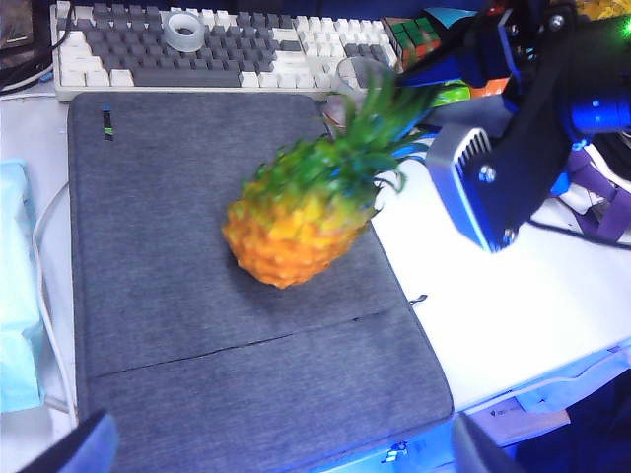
Q: Which has the larger depth value, the point at (371, 381) or the point at (138, 20)?
A: the point at (138, 20)
Q: Let me know the depth of the point at (235, 435).
A: 12.3 in
Q: Please tell me the depth of the point at (456, 299) as seen from the camera.
A: 18.6 in
Q: How far does the camera sit from the point at (221, 276)?
A: 15.3 in
Q: I want to know how far the point at (577, 68) is from the camera.
A: 8.4 in
Q: Report the depth value at the point at (119, 439).
A: 11.5 in
